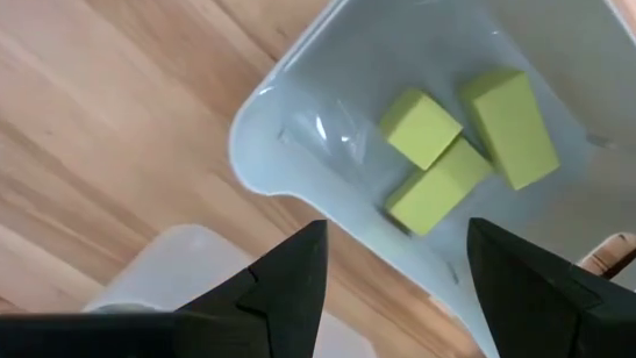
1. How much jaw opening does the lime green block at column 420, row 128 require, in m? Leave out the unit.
0.037
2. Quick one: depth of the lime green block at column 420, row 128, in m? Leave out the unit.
0.193
